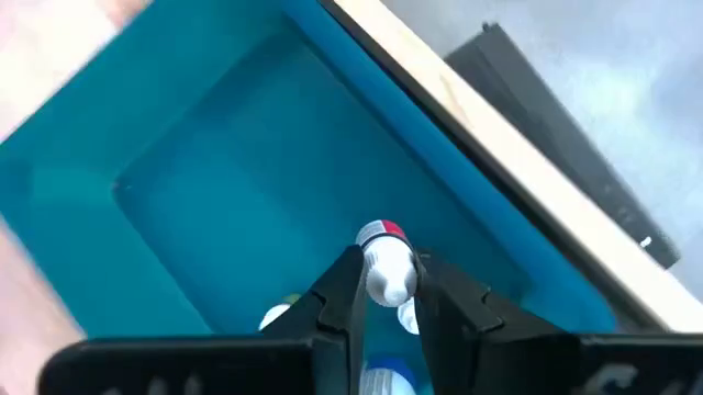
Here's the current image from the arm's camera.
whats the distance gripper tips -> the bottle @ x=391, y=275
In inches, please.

0.6 in

